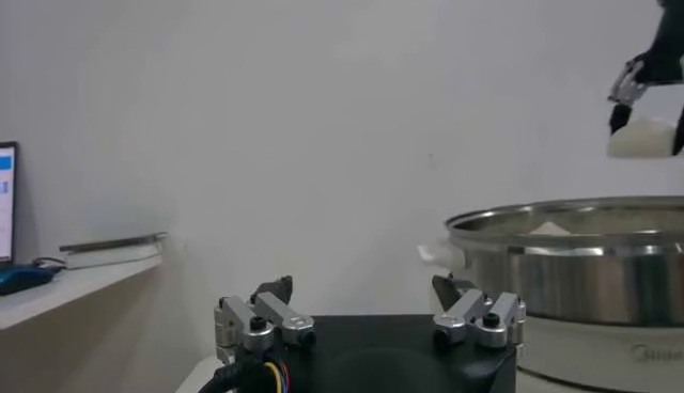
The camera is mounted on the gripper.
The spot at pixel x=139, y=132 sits 67 centimeters from the camera.
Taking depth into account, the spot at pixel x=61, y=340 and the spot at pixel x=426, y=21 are 94 centimeters apart.
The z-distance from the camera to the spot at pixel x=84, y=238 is 68 centimeters.
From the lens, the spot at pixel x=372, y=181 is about 67 centimeters away.
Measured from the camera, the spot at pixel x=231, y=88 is 66 centimeters away.
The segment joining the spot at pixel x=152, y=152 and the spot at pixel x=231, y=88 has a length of 20 centimeters.
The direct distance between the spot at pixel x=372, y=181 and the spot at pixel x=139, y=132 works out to 45 centimeters.
